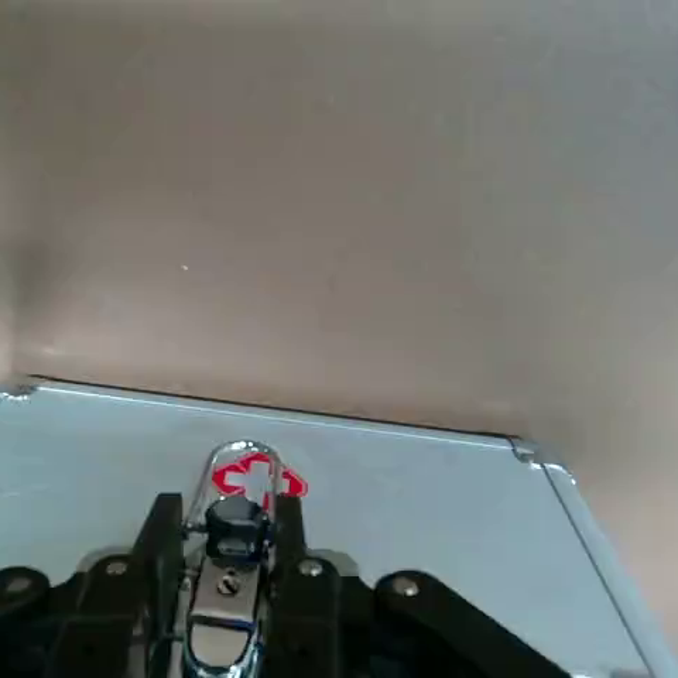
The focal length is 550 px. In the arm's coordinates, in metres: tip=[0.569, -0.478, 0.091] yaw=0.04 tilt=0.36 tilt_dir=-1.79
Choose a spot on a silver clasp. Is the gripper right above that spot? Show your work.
Silver clasp: at (229, 599)
Going straight down, the gripper lands at: (230, 524)
Error right in the picture ≈ 0.004 m
Error up in the picture ≈ 0.001 m
Picture right, in the arm's axes = (cos(yaw), sin(yaw)) = (cos(0.04), sin(0.04)) = (0.999, 0.040)
Picture up, in the arm's axes = (-sin(yaw), cos(yaw)) = (-0.040, 0.999)
Move = error right × picture right + error up × picture up = 0.004 × (0.999, 0.040) + 0.001 × (-0.040, 0.999) = (0.004, 0.001) m
Target = tip + move = (0.569, -0.478) + (0.004, 0.001) = (0.573, -0.477) m
Length of the move = √(0.004² + 0.001²) = 0.004 m
Lined up (within 0.02 m)? 0.004 < 0.02, so yes
